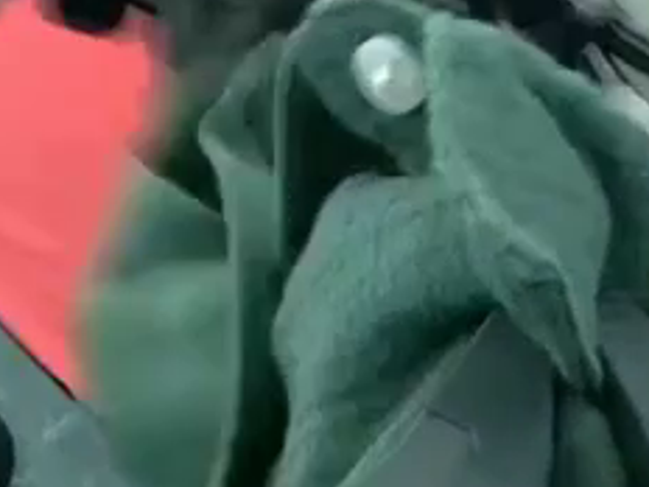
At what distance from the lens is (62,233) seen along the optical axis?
6.687 feet

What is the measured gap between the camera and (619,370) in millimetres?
79

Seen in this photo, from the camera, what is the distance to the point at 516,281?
0.290 feet

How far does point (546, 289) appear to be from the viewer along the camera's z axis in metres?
0.09

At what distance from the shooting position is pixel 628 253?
106 millimetres
